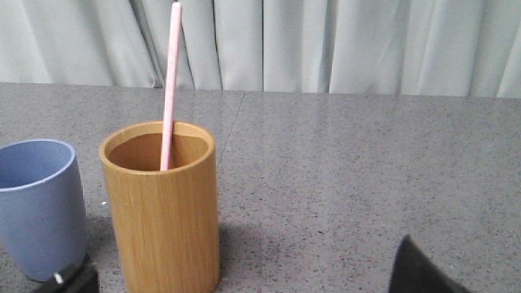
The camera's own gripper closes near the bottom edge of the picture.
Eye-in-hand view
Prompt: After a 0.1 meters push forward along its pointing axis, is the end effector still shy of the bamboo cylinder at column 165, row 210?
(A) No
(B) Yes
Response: B

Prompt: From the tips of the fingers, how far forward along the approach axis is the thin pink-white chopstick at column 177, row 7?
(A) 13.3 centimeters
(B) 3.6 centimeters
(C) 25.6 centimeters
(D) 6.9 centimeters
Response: C

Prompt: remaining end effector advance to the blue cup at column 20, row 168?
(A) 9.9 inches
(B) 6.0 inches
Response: A

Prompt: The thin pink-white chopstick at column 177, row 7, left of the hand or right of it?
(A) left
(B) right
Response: A

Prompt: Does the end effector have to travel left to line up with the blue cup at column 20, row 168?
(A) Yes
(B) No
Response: A

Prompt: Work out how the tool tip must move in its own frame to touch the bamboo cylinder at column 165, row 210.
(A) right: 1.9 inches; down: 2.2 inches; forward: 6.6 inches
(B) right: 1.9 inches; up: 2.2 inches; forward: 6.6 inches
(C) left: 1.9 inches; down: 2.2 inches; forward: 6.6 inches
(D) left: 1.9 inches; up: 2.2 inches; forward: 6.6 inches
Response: C

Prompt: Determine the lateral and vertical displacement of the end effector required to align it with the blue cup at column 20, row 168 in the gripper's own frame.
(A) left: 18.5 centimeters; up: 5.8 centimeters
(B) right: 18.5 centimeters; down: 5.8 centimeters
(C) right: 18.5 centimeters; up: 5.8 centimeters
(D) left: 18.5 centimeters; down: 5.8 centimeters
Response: D

